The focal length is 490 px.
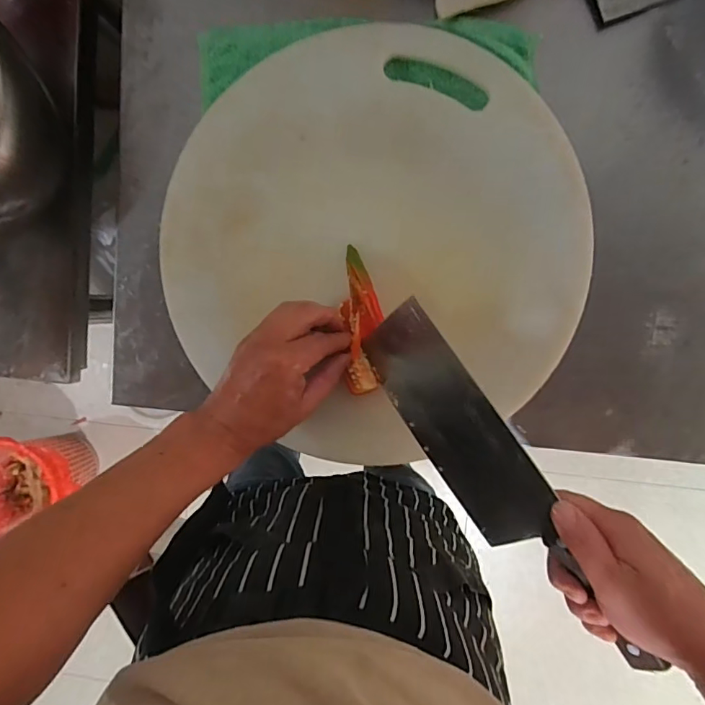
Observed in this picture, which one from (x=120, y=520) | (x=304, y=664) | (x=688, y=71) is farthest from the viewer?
(x=688, y=71)

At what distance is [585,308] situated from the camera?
420mm

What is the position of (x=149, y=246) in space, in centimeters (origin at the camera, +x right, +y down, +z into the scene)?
(-19.6, -10.2, 47.1)

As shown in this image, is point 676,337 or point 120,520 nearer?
point 120,520

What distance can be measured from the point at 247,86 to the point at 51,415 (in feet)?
4.374

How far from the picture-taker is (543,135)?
40.6 cm

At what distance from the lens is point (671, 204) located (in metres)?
0.414

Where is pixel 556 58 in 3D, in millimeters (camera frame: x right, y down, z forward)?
(173, -250, 414)

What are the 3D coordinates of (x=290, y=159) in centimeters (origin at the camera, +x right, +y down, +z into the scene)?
(-5.5, -17.0, 43.0)

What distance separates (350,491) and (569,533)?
267 mm

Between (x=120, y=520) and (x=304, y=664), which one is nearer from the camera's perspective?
(x=304, y=664)

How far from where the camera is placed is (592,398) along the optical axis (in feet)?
1.436

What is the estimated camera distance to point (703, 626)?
29.7cm

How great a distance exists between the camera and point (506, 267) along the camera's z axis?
0.426 metres

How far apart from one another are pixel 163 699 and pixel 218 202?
36.6 centimetres

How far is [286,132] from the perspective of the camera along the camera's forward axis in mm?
426

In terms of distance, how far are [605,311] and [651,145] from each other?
0.144 metres

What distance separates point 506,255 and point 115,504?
360mm

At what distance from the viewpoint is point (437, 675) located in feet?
0.991

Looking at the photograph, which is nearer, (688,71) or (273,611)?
(273,611)

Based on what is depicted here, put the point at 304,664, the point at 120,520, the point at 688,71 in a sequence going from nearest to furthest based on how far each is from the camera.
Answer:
the point at 304,664
the point at 120,520
the point at 688,71

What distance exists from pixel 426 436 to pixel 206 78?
378 mm

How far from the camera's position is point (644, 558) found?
321mm
